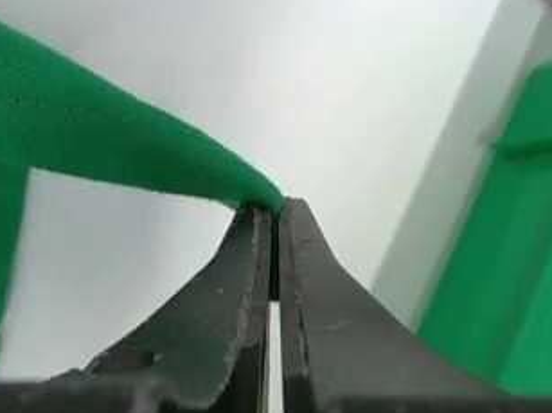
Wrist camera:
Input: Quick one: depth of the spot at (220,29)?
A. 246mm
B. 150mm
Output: A. 246mm
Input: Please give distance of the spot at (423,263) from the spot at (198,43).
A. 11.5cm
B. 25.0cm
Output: A. 11.5cm
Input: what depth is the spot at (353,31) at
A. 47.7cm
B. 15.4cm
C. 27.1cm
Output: C. 27.1cm
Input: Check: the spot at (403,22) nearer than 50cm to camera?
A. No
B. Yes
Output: B. Yes
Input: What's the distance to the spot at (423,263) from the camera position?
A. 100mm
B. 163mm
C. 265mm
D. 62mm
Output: C. 265mm
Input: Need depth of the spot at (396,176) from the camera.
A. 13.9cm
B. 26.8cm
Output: B. 26.8cm
